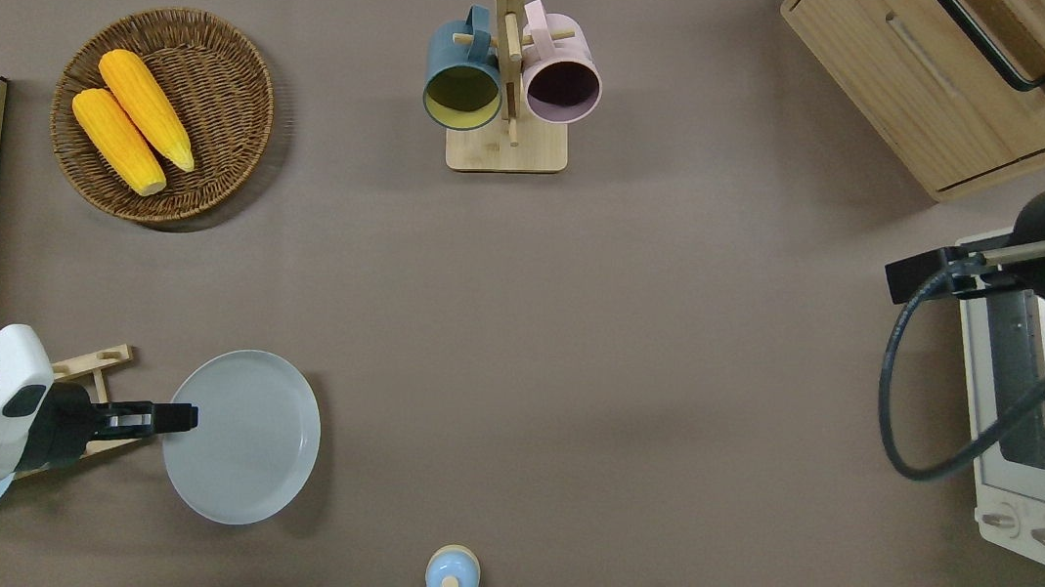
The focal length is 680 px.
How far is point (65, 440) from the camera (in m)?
0.58
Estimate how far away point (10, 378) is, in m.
0.52
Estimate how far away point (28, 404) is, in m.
0.53
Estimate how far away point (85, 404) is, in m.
0.60
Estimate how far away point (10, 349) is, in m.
0.54
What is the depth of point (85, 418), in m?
0.59
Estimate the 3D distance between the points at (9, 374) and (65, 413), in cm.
7.0
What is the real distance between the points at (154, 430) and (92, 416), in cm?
5.2
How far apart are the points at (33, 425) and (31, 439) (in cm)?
1.1
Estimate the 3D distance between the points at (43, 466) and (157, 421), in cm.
8.9
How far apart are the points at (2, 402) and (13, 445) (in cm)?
4.3
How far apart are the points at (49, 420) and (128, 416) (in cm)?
6.3
